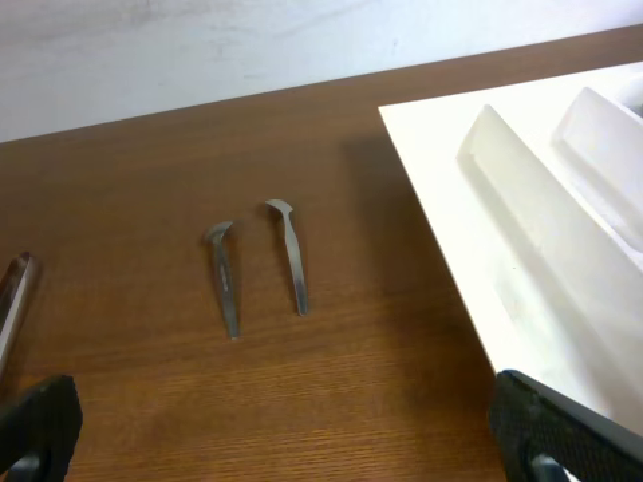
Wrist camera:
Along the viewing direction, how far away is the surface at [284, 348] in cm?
Estimated at 27.8 cm.

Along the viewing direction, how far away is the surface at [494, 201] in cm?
Estimated at 35.8 cm.

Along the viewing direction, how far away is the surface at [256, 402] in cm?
Estimated at 25.2 cm.

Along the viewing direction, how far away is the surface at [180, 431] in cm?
Estimated at 24.3 cm.

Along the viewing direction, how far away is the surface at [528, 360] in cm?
Estimated at 25.3 cm.

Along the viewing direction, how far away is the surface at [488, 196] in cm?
Estimated at 36.3 cm.

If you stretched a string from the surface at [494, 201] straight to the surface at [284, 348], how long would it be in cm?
Looks like 20.6 cm.

